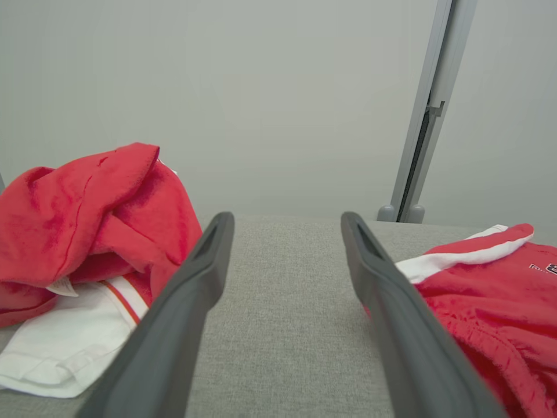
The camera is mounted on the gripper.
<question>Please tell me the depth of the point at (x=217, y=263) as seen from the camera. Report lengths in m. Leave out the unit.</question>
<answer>0.085</answer>
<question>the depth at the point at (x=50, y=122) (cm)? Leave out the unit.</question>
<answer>67.6</answer>
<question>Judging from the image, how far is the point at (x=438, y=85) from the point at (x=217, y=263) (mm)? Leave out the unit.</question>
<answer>703</answer>
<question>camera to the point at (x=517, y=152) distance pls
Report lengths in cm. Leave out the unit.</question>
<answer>64.1</answer>
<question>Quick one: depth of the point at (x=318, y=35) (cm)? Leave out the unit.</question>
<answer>57.0</answer>
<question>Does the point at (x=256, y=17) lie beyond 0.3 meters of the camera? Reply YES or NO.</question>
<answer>YES</answer>
